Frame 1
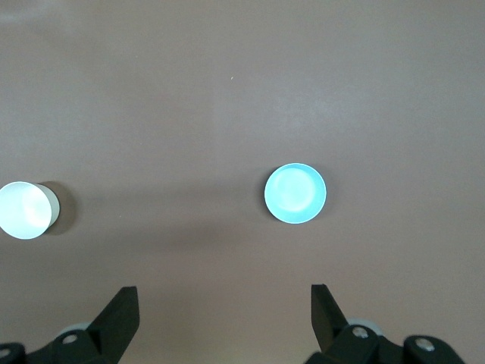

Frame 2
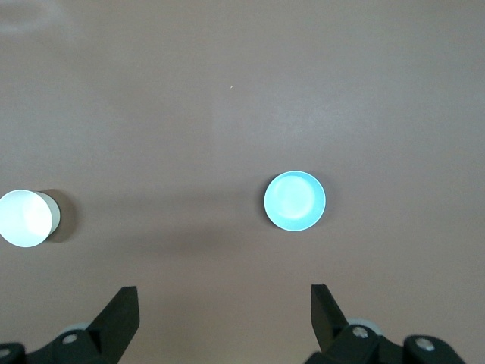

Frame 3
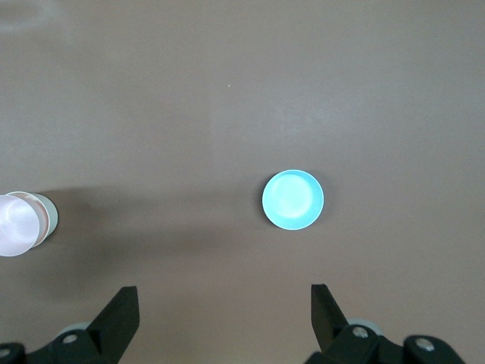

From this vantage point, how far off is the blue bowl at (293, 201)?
It's about 61 cm away.
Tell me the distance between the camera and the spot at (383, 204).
The spot at (383, 204) sits about 61 cm away.
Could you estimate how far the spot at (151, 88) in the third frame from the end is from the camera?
The depth is 59 cm.
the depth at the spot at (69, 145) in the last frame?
Depth: 62 cm.
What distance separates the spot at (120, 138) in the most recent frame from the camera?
The depth is 61 cm.
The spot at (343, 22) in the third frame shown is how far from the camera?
Roughly 57 cm.
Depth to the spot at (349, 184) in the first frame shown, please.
61 cm from the camera.
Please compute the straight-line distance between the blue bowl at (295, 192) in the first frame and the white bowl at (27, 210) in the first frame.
Estimated: 56 cm.
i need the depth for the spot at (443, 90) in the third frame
Its depth is about 58 cm.
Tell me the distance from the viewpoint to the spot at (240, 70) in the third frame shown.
59 cm from the camera.
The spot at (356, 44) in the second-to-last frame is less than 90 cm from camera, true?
Yes
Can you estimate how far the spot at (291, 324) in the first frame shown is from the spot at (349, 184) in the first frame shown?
Approximately 34 cm.
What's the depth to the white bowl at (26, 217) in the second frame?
Close to 60 cm.
